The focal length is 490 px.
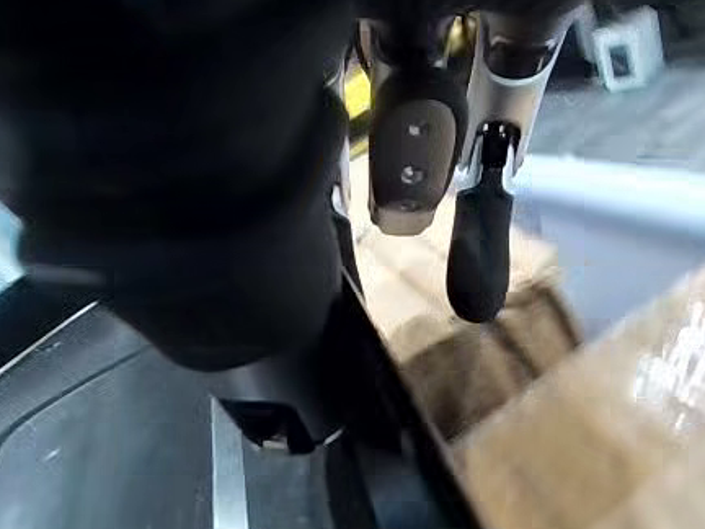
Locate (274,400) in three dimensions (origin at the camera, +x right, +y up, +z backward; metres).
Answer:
(-0.011, -0.019, -0.070)

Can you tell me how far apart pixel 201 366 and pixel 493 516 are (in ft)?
0.250

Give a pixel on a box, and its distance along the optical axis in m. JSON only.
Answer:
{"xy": [700, 469], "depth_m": 0.096}

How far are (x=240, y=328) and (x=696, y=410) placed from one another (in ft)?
0.328

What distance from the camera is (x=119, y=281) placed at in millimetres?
53

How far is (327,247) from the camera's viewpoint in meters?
0.062

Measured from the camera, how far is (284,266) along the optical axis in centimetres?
5.9

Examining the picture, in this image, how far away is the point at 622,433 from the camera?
106 mm

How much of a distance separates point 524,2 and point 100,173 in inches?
2.07

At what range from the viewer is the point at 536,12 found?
0.206 ft

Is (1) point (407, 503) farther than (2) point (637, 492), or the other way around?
(2) point (637, 492)

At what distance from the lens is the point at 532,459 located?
0.109 meters

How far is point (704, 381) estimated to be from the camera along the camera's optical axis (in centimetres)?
10.8

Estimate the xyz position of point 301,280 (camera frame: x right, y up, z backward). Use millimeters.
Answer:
(-6, -2, -61)

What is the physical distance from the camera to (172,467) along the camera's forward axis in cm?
15.0

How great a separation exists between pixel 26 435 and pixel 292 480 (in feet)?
0.412

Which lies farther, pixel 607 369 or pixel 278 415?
pixel 607 369
